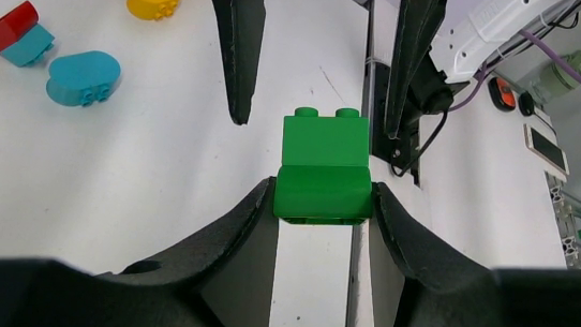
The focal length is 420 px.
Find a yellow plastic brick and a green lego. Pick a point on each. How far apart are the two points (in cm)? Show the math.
Yellow plastic brick: at (153, 1), depth ≈ 48.6 cm
Green lego: at (325, 178), depth ≈ 14.1 cm
Gap in the image plane ≈ 27.5 cm
Depth gap = 48.6 − 14.1 = 34.5 cm
Distance = √(gap in the image plane² + depth gap²) = √(27.5² + 34.5²) = 44.1 cm
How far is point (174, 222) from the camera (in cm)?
41.7
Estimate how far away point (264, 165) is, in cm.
51.2
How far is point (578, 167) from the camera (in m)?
1.325
